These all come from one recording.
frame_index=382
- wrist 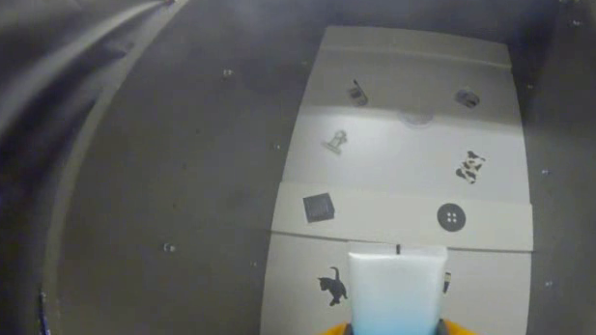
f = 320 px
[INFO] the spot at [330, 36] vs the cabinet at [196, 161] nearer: The cabinet at [196, 161]
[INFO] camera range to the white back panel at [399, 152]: 45.7 centimeters
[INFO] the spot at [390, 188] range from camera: 43.6 centimeters
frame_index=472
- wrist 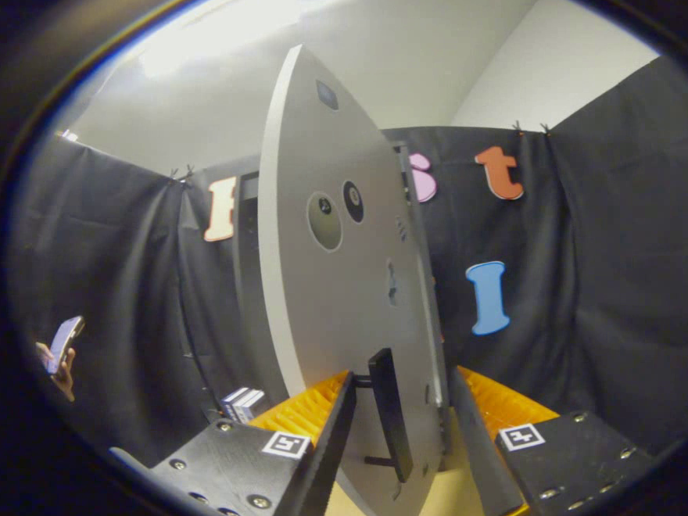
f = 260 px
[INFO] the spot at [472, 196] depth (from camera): 87.9 centimeters
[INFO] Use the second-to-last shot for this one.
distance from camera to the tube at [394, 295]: 11.7 centimeters
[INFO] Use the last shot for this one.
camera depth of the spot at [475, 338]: 85.7 centimeters
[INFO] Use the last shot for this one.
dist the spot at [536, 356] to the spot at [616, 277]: 51.4 centimeters
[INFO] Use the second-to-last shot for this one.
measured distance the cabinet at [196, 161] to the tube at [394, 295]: 22.7 centimeters
